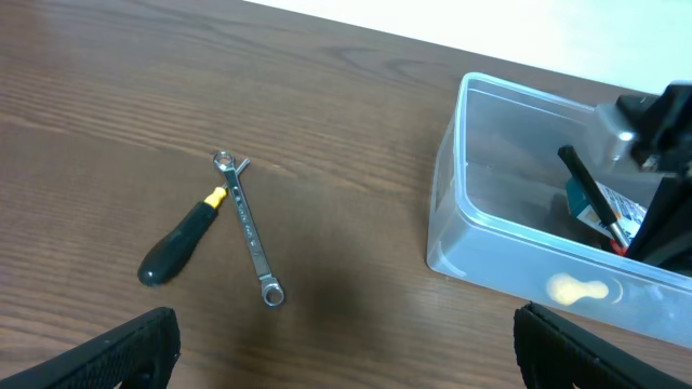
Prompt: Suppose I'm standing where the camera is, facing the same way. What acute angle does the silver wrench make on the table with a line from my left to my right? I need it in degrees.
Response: 63°

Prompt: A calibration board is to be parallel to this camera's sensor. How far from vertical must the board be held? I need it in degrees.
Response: 50°

